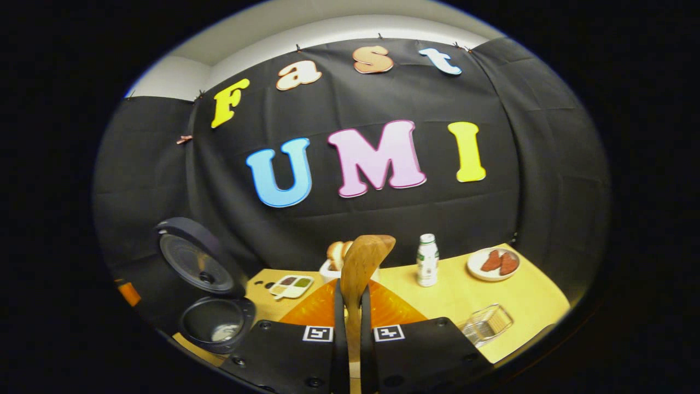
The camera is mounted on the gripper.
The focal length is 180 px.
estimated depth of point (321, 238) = 76.8 centimetres.
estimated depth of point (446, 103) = 61.6 centimetres.
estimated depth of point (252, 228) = 78.7 centimetres.
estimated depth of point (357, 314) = 9.0 centimetres.
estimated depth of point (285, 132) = 72.3 centimetres.
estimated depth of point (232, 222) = 76.1 centimetres.
